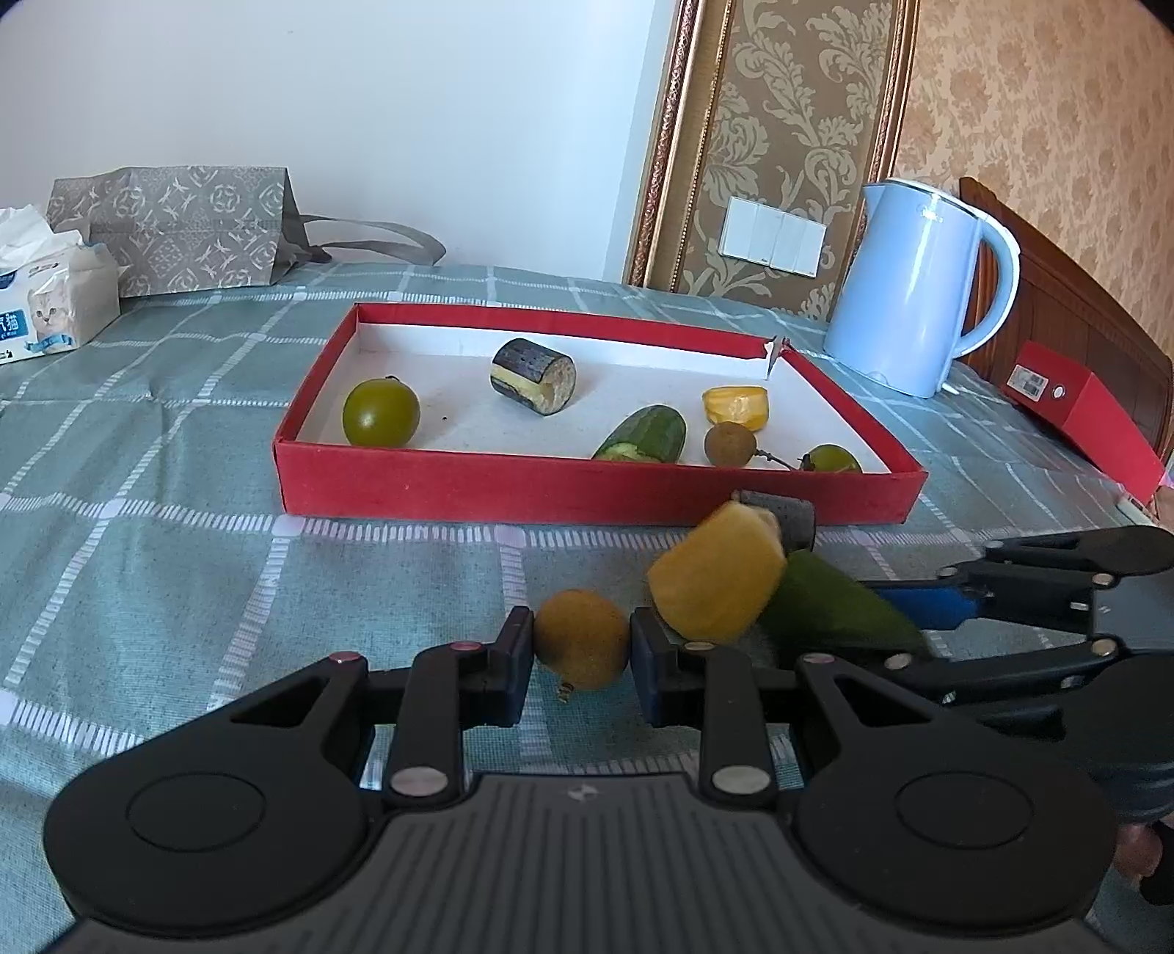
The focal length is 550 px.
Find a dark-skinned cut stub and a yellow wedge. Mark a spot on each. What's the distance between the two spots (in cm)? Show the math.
Dark-skinned cut stub: pixel (534, 376), depth ≈ 27.8 cm
Yellow wedge: pixel (736, 406), depth ≈ 31.4 cm
Gap across the image ≈ 11.6 cm
Depth gap = 31.4 - 27.8 = 3.6 cm
Distance = √(gap across the image² + depth gap²) = √(11.6² + 3.6²) = 12.1 cm
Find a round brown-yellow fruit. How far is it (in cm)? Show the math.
Pixel: (582, 639)
Edge pixels: (568, 590), (597, 690)
Size in the image = √((597 - 568)² + (690 - 590)²) = 104 px
Physical size ≈ 2.8 cm
Depth = focal length × physical size / size in the image = 550 × 2.8 / 104 = 14.8 cm
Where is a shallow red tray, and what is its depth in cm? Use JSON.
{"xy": [588, 492], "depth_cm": 21.3}
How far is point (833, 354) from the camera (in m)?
0.566
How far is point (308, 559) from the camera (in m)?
0.182
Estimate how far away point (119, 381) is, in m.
0.260
